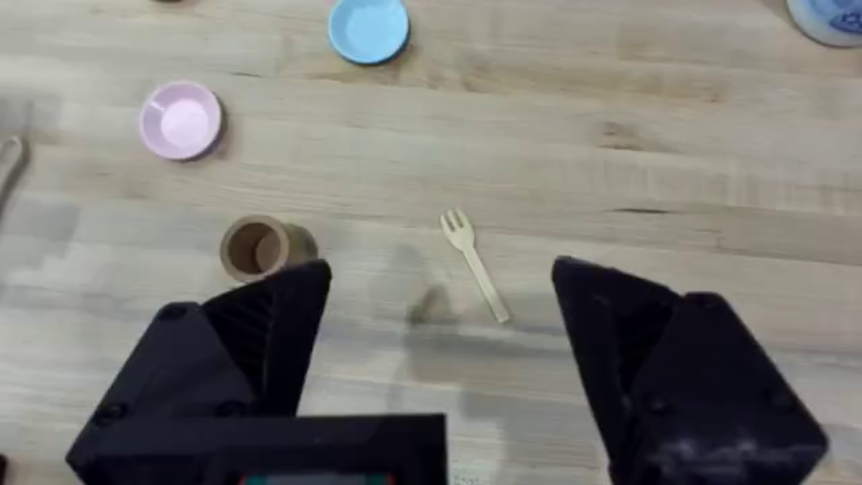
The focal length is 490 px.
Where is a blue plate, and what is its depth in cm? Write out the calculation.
Location: (369, 28)
Edges: (329, 32), (410, 32)
Apparent size = 410 − 329 = 81 px
True size ≈ 7.9 cm
Depth = focal length × true size ÷ apparent size = 490 × 7.9 ÷ 81 = 47.8 cm
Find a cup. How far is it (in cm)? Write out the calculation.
Location: (256, 248)
Edges: (221, 258), (306, 230)
Apparent size = √((306 − 221)² + (258 − 230)²) = 89 px
True size ≈ 7.9 cm
Depth = focal length × true size ÷ apparent size = 490 × 7.9 ÷ 89 = 43.5 cm
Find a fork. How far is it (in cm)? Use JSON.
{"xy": [474, 264], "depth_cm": 44.9}
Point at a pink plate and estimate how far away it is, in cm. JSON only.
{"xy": [181, 120], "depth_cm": 47.9}
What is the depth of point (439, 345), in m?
0.444
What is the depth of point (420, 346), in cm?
44.4
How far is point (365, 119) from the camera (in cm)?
47.8
